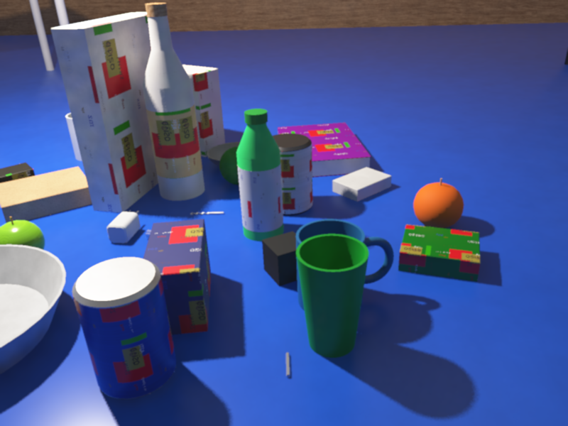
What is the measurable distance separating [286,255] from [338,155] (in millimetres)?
363

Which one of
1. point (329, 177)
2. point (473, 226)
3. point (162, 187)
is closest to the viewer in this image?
point (473, 226)

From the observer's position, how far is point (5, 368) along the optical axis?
1.598 ft

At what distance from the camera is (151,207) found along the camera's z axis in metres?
0.811

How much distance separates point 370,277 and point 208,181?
0.427 m

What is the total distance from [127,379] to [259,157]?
318 millimetres

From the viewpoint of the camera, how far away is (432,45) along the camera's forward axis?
7.080 ft

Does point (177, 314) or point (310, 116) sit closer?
point (177, 314)

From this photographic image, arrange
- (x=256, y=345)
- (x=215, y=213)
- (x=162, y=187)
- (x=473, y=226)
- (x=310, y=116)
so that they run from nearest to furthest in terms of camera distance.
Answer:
1. (x=256, y=345)
2. (x=473, y=226)
3. (x=215, y=213)
4. (x=162, y=187)
5. (x=310, y=116)

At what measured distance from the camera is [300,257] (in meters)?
0.455

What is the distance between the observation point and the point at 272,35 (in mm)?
2659

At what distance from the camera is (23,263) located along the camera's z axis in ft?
2.029

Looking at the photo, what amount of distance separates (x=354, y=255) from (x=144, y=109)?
51.0 cm

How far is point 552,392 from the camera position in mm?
441

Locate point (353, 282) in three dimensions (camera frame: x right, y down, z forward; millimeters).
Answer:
(62, 62, 445)

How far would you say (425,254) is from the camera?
59.9 centimetres

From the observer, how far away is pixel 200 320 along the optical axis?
0.524 metres

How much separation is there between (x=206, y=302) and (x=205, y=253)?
0.204 feet

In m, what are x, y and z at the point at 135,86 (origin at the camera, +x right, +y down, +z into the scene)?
(-0.239, -0.203, 0.803)

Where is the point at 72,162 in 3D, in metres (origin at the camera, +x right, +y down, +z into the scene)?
(-0.429, -0.102, 1.015)

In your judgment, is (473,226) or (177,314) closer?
(177,314)

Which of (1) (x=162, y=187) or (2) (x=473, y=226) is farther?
(1) (x=162, y=187)

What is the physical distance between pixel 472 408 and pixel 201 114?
2.392 ft
